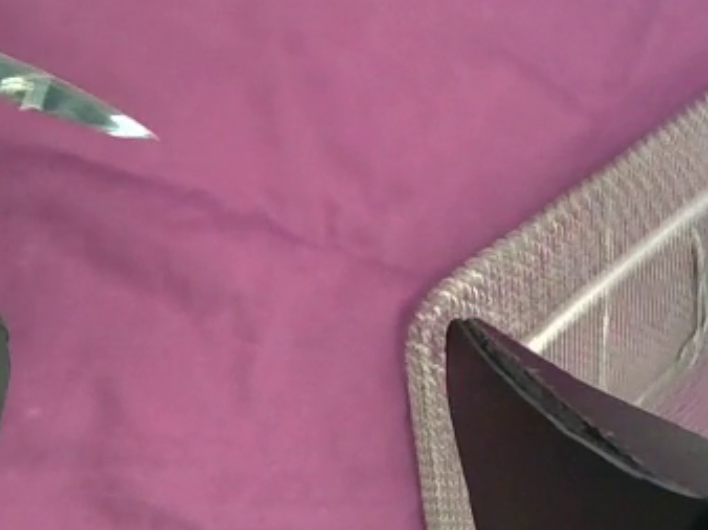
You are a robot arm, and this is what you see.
How far back is the spot at pixel (422, 141) relative to the spot at pixel (124, 346), as seen by the camera?
The distance from the camera to the spot at pixel (422, 141) exceeds that to the spot at pixel (124, 346) by 7.3cm.
Is it the case that the spot at pixel (86, 518) is closer to the camera than the spot at pixel (181, 38)? Yes or no?
no
From this vantage point, how far off is the spot at pixel (143, 30)?
In camera coordinates, the spot at pixel (143, 30) has a depth of 25.0cm.
Tell me the distance between the camera and the spot at pixel (495, 363).
The camera is separated from the spot at pixel (495, 363) by 12.5cm.
What depth does the camera see the spot at pixel (143, 59) at?
The camera sees the spot at pixel (143, 59) at a depth of 25.4cm.
